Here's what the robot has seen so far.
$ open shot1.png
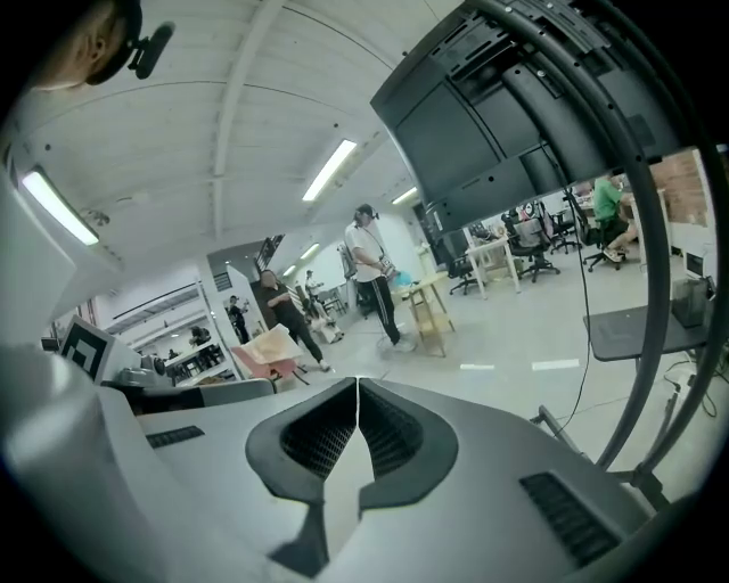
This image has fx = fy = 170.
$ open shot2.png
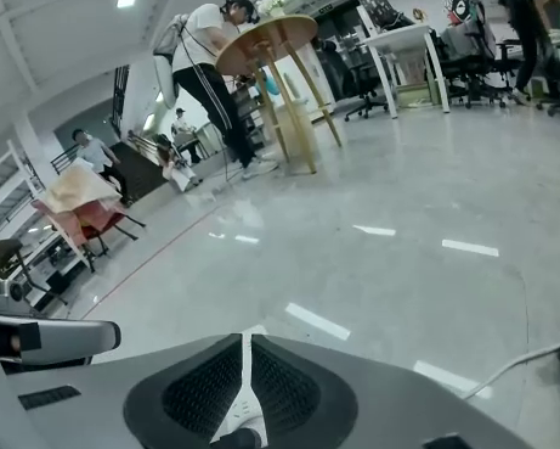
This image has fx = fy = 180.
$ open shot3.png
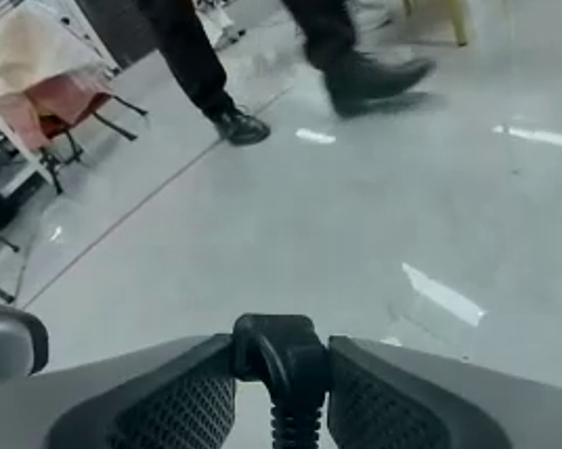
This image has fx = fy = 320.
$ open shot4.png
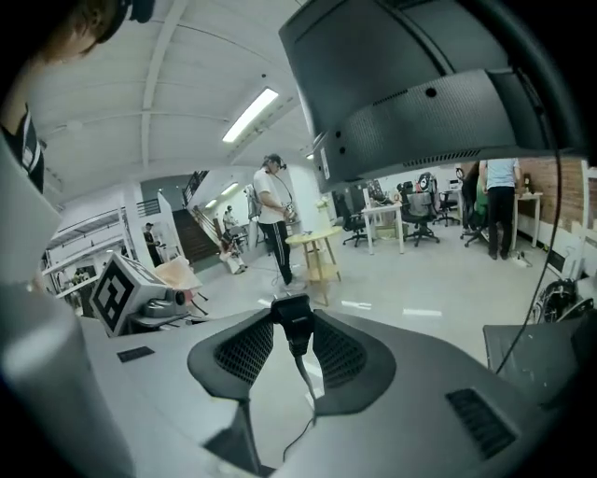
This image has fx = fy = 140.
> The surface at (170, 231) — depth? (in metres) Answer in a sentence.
It's 3.54 metres away.
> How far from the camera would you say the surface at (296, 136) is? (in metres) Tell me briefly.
3.08 metres from the camera.
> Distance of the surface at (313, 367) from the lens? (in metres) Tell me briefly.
Estimated at 0.73 metres.
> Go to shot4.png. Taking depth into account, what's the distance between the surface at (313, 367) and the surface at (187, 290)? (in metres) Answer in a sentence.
My estimate is 1.53 metres.
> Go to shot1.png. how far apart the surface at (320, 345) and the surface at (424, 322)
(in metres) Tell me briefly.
Roughly 2.29 metres.
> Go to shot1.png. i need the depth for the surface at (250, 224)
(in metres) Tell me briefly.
Somewhere near 2.89 metres.
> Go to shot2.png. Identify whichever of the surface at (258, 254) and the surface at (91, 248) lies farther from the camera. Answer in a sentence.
The surface at (91, 248) is further.
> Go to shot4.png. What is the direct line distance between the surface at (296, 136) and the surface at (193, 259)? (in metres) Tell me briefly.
Around 4.64 metres.
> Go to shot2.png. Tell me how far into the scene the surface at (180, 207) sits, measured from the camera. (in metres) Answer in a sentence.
I'd say 1.61 metres.
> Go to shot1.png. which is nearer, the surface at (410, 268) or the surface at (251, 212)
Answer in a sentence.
It's the surface at (251, 212).
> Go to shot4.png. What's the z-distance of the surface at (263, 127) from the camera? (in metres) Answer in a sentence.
It's roughly 2.11 metres from the lens.
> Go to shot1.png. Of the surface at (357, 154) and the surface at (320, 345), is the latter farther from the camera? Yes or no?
Yes
